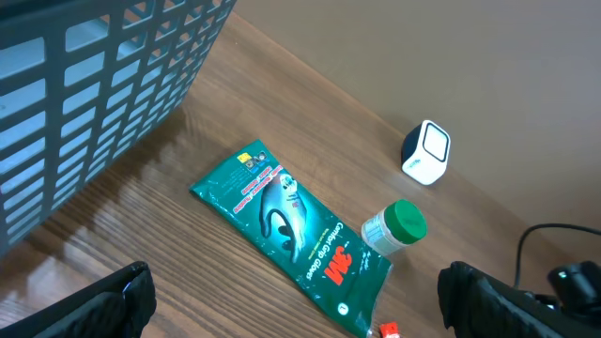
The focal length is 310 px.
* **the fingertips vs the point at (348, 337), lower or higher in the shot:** higher
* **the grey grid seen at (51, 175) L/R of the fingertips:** left
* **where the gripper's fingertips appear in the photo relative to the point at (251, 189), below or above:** below
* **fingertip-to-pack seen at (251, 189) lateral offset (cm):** 6.9 left
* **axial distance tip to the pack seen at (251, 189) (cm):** 28.9
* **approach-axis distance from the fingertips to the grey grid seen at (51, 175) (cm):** 13.4
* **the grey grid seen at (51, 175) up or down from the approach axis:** down
